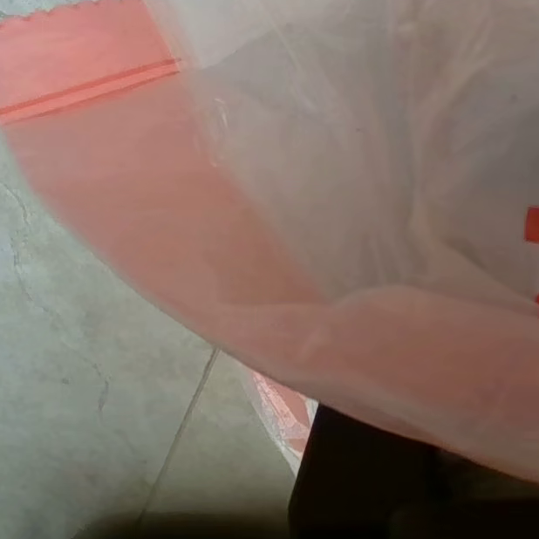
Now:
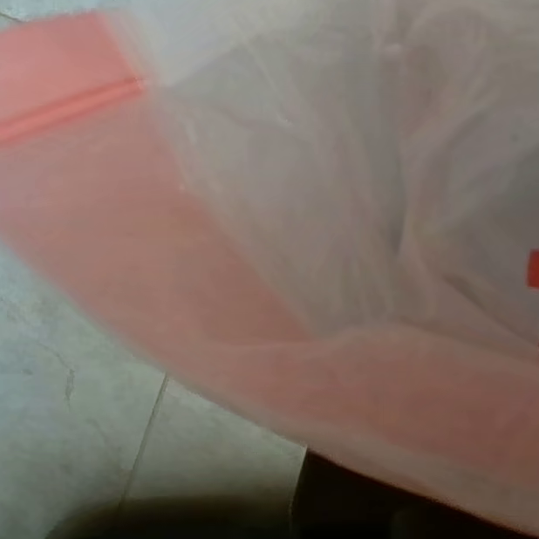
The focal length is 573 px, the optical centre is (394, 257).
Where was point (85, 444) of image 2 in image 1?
[113, 455]
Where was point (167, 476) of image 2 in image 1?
[189, 492]
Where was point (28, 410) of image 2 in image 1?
[61, 419]
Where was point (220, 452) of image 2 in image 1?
[243, 470]
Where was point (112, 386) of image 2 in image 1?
[144, 400]
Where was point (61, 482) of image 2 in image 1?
[86, 492]
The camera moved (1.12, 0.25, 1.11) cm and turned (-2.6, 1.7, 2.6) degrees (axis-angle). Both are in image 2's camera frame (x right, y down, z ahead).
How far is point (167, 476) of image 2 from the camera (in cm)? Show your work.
Same point in image 1: (189, 492)
Lens distortion: small
Corrected for the turn = (189, 492) rotated by (2.6, -1.7, -2.6) degrees = (184, 474)
Parallax in x = 184 - 167 = 17 px
Pixels from centre = 184 - 394 = -210 px
Depth = (focal length * move right - pixels from centre * move ahead) / parallax = (573 * 1.12 - (-210) * 1.11) / 17 = (641.76 - (-233.1)) / 17 = 874.86 / 17 = 51.5 cm
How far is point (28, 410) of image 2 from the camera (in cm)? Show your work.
Same point in image 1: (61, 419)
Lens distortion: small
Corrected for the turn = (61, 419) rotated by (2.6, -1.7, -2.6) degrees = (49, 409)
Parallax in x = 49 - 28 = 21 px
Pixels from centre = 49 - 394 = -345 px
Depth = (focal length * move right - pixels from centre * move ahead) / parallax = (573 * 1.12 - (-345) * 1.11) / 21 = (641.76 - (-382.95)) / 21 = 1024.71 / 21 = 48.8 cm
